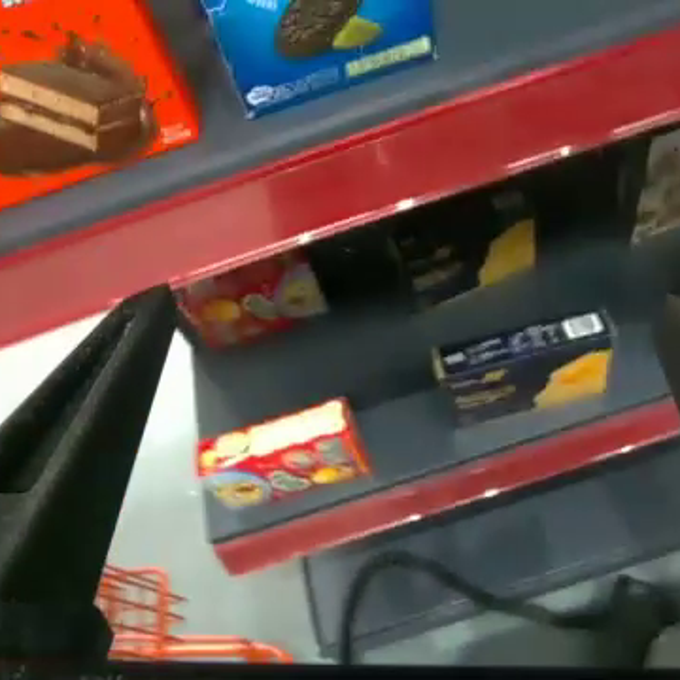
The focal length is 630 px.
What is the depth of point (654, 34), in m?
0.268
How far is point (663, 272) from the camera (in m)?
0.690
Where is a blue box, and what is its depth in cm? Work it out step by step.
Location: (357, 38)
Opposite edges: (225, 58), (433, 58)
Apparent size = 433 - 225 = 208 px
Actual size ~ 9.3 cm
Distance from the camera = focal length * actual size / apparent size = 630 * 9.3 / 208 = 28.2 cm
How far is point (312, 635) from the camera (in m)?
0.943
